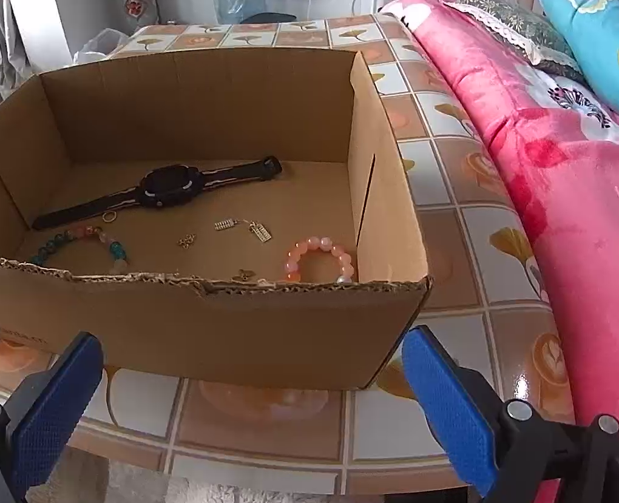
Find which of point (31, 40) and point (357, 245) lies farther from the camera. point (31, 40)
In this picture, how far from the camera is point (309, 459)? 0.180m
How far back from the lens is point (93, 156)? 0.321m
I want to know how far point (170, 96) is from the camera. 0.283m
